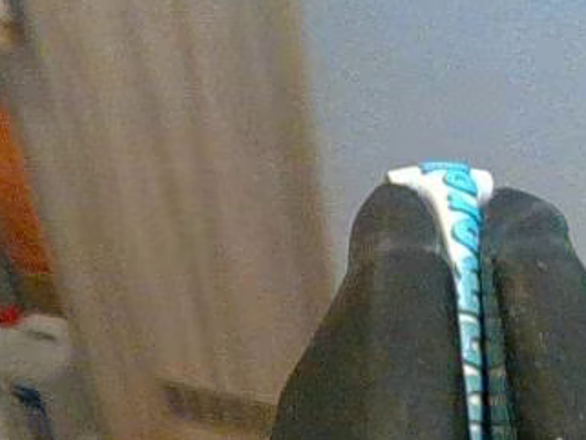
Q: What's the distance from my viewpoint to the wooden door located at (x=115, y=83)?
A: 798 mm.
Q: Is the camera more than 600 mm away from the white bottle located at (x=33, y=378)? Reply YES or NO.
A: YES.
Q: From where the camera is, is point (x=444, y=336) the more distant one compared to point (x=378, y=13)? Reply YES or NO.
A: NO.
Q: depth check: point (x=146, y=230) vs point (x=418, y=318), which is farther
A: Point (x=146, y=230).
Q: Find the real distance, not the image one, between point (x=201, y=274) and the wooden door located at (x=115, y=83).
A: 228 mm.
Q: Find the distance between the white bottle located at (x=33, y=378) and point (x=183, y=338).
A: 239 mm.
